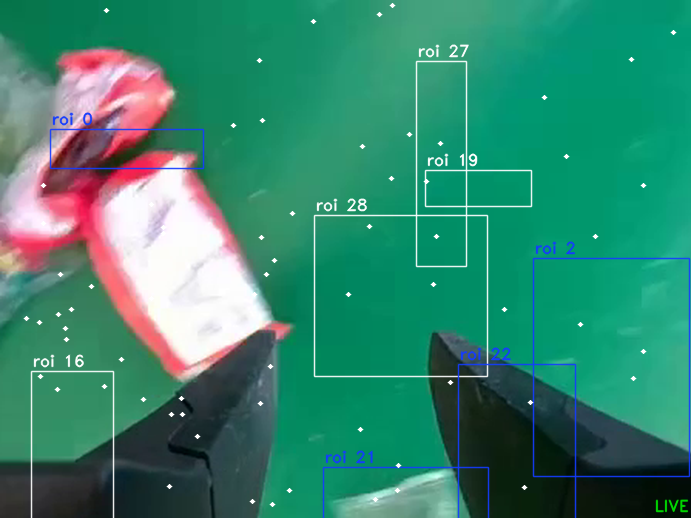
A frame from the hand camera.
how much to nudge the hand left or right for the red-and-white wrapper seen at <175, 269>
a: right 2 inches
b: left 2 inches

b

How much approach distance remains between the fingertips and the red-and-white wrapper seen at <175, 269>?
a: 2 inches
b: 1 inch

a

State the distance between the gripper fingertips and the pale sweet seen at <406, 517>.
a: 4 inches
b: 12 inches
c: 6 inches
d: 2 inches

a

